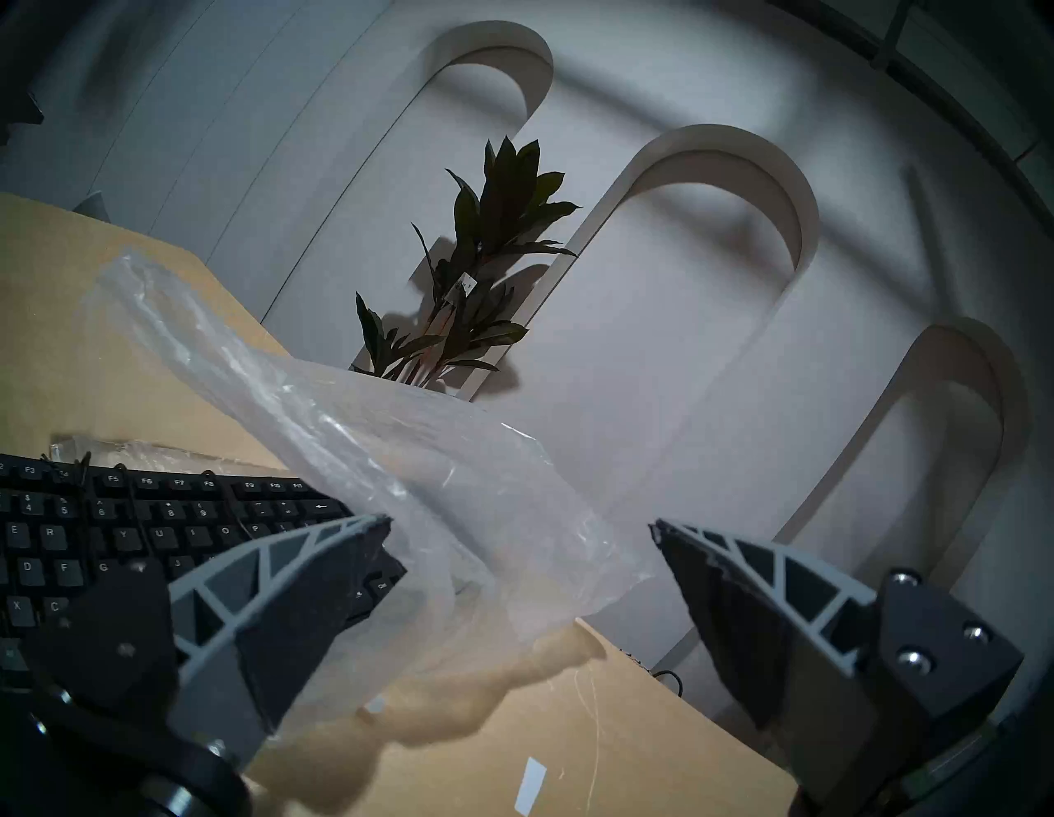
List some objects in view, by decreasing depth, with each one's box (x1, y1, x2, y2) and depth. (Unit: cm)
1. green potted plant: [350, 137, 578, 387]; 156.0 cm
2. white paper piece: [515, 757, 546, 817]; 22.7 cm

